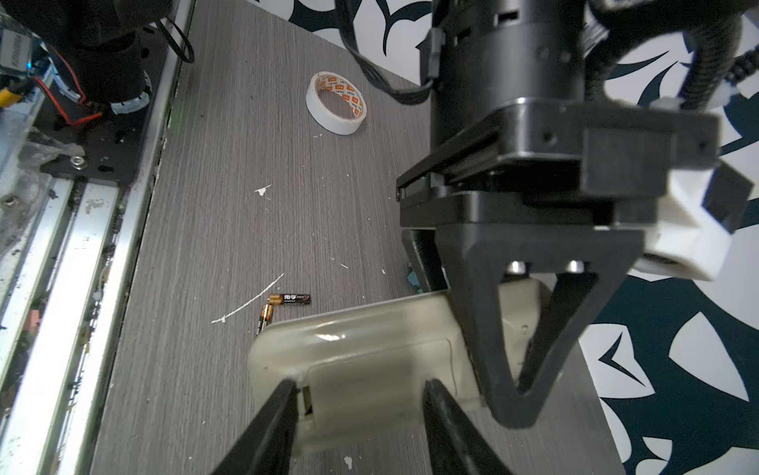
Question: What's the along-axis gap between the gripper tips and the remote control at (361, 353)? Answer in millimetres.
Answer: 9 mm.

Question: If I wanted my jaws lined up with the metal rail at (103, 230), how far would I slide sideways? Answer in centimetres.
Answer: Left 22.1 cm.

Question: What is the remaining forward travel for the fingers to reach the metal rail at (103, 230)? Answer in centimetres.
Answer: 15.0 cm.

